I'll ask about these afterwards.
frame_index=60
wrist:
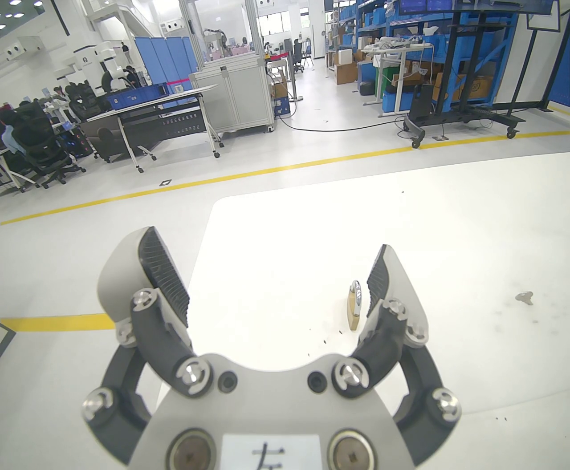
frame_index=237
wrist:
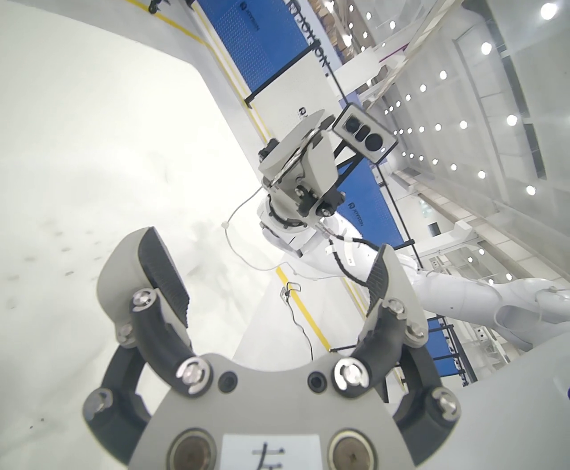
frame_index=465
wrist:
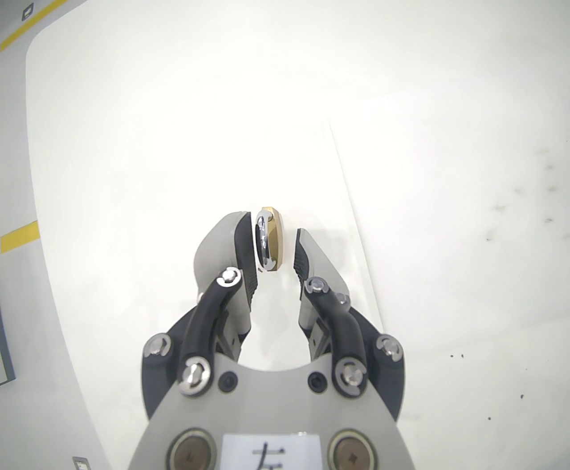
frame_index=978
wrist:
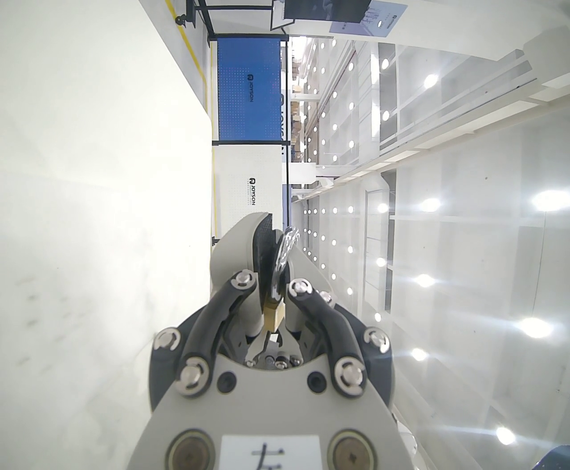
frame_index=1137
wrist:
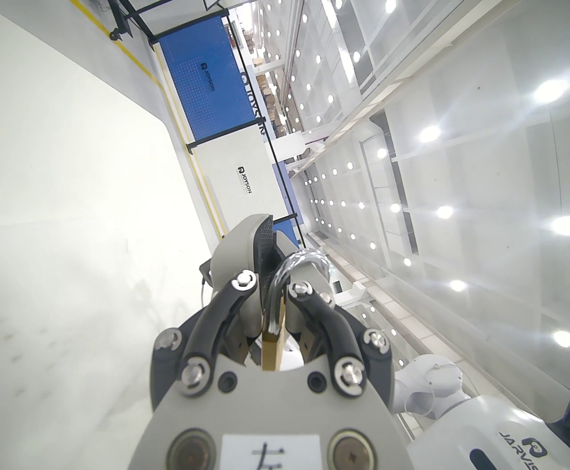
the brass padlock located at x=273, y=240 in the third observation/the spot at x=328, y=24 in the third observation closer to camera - The brass padlock located at x=273, y=240 in the third observation
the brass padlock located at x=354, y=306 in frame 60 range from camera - 0.25 m
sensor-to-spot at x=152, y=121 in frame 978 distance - 0.29 m
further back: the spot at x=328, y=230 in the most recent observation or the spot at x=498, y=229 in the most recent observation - The spot at x=328, y=230 in the most recent observation
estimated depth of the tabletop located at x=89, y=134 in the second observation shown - 0.26 m
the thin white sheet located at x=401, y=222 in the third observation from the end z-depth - 0.16 m
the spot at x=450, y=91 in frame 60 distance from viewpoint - 2.14 m
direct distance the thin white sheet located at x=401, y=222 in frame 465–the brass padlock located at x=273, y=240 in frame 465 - 0.10 m
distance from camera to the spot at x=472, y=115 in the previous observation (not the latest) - 4.51 m
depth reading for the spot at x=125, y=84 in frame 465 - 0.20 m
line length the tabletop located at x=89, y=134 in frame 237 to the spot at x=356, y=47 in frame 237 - 8.09 m
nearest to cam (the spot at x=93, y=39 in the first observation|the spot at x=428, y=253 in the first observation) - The spot at x=428, y=253 in the first observation
